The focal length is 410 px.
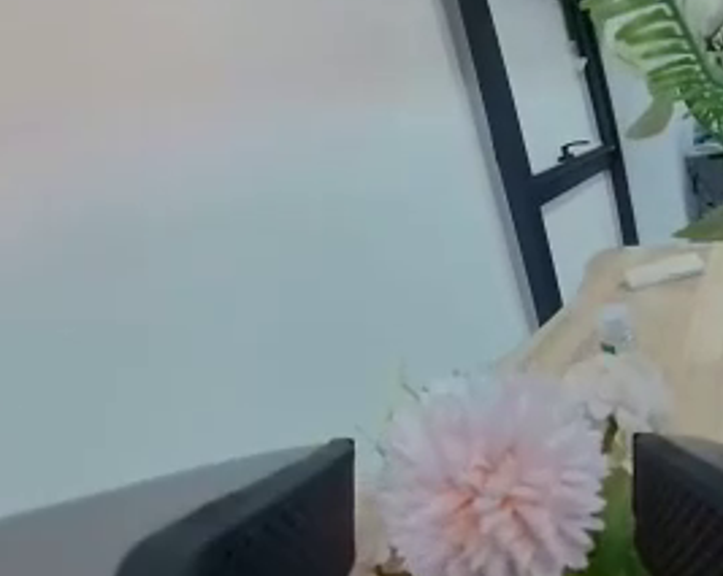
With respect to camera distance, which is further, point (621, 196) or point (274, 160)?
point (621, 196)

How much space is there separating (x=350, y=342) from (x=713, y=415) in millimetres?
714

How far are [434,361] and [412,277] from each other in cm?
23.5

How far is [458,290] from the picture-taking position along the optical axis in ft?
3.657

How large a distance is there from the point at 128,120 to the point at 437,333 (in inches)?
32.60

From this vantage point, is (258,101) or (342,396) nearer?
(258,101)

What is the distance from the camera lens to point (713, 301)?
1.735ft

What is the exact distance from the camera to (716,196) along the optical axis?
155.9 cm

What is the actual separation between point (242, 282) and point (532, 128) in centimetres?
107.5

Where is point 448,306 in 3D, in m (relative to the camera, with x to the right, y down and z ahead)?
(0.230, 0.054, 1.095)

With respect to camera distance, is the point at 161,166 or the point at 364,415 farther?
the point at 364,415

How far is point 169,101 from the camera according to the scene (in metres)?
0.699

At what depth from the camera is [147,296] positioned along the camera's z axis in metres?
0.708

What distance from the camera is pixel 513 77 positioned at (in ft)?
3.910

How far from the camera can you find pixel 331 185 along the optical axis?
2.913 feet

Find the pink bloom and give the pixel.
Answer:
(491, 488)

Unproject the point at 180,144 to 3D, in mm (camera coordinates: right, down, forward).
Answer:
(-332, -243, 718)

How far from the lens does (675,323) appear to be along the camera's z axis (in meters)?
0.534
